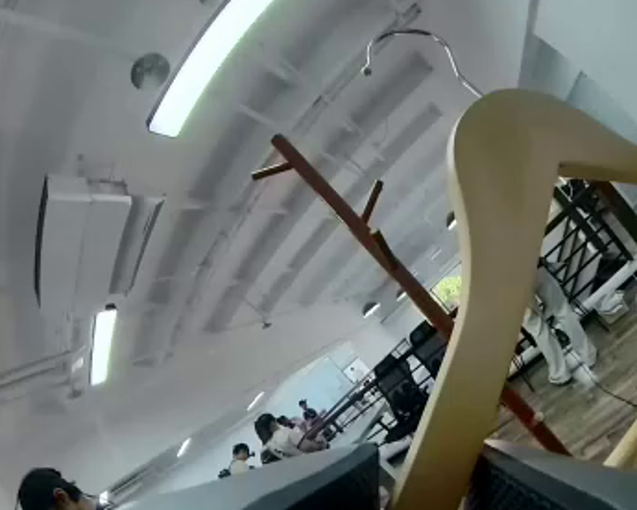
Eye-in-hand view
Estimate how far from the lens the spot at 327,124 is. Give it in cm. approx. 341.1 centimeters
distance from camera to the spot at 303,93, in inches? approx. 101.2 inches
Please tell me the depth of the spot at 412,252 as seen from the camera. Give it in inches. approx. 210.9 inches
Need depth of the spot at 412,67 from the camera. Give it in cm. approx. 332.0 centimeters
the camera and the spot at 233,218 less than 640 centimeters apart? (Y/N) Y
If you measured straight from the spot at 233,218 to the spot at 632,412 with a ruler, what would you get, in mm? approx. 3773 millimeters
